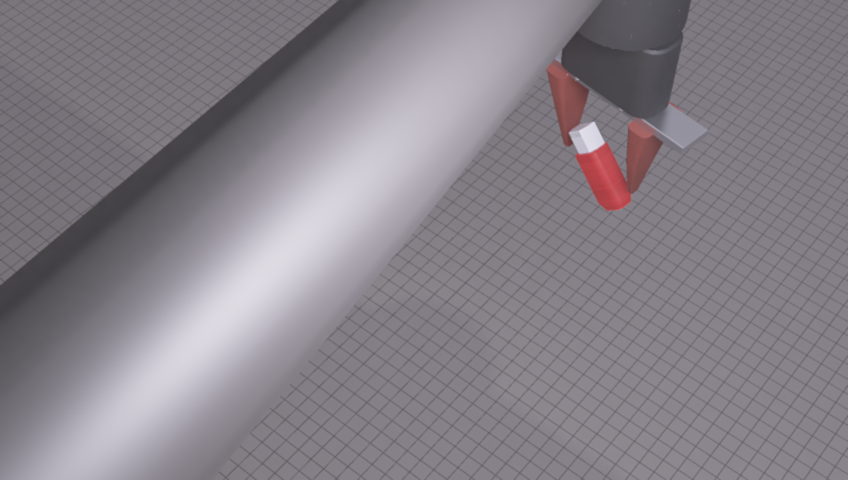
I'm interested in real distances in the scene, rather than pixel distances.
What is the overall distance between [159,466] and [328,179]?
0.09 meters

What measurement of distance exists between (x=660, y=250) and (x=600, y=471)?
39.3 cm

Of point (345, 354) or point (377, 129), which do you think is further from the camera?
point (345, 354)

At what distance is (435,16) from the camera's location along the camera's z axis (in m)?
0.36

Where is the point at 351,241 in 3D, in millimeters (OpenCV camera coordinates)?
(-18, 0, 306)

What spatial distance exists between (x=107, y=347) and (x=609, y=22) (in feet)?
1.43

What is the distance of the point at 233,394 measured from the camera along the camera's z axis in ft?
0.88

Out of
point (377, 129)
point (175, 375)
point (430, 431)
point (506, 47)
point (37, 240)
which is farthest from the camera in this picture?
point (37, 240)

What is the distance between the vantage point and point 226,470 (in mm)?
1586

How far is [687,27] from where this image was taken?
7.054ft

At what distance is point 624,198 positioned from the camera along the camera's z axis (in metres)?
0.75

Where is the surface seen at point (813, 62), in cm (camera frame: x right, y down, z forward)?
(67.0, -30.5, 209.3)

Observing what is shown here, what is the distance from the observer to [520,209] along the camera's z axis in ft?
6.16

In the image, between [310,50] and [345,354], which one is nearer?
[310,50]

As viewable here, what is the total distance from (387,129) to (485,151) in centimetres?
163.8

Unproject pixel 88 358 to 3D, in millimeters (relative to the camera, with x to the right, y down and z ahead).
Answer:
(-67, 24, 244)

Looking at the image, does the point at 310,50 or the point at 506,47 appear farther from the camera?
the point at 506,47

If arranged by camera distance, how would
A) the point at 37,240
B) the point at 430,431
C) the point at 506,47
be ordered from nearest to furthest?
the point at 506,47 → the point at 430,431 → the point at 37,240

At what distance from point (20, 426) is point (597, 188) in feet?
1.85

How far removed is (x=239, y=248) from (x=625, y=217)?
64.10 inches

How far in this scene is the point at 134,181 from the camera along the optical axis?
29.2cm

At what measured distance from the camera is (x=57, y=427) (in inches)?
9.16

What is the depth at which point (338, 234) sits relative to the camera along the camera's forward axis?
0.987 feet
